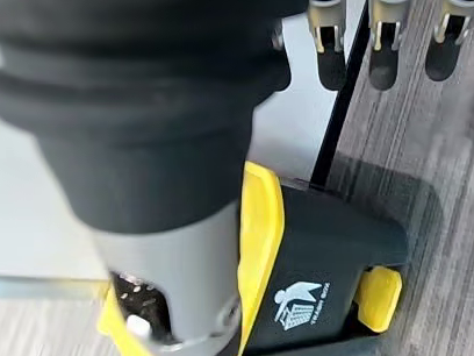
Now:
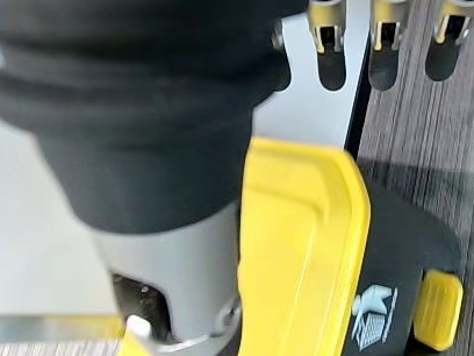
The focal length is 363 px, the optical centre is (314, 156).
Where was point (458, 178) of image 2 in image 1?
[415, 183]
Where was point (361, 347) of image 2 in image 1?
[287, 328]
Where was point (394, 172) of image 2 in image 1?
[364, 170]
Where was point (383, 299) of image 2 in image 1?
[311, 291]
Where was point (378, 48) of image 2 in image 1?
on the gripper
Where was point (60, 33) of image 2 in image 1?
on the gripper
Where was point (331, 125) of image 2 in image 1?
[311, 123]
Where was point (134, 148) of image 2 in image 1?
on the gripper
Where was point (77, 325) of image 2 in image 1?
[67, 289]
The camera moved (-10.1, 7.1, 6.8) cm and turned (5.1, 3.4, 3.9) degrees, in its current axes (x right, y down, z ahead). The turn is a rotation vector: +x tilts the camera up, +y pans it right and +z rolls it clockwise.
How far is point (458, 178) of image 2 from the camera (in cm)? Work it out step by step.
Same point in image 1: (415, 183)
Lens distortion: small
Corrected for the turn = (415, 183) rotated by (-5.1, -3.4, -3.9) degrees = (396, 209)
Disparity in x = 396 - 458 = -62 px
Pixels from centre = 396 - 314 = 82 px
Depth = (focal length · move right - pixels from centre · move ahead) / disparity = (363 · (-10.1) - 82 · 6.8) / (-62) = (-3666.3 - 557.6) / (-62) = -4223.9 / (-62) = 68.1 cm
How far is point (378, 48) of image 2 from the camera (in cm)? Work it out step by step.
Same point in image 1: it moves with the camera, so can't triangulate
Depth ≈ 19.0 cm
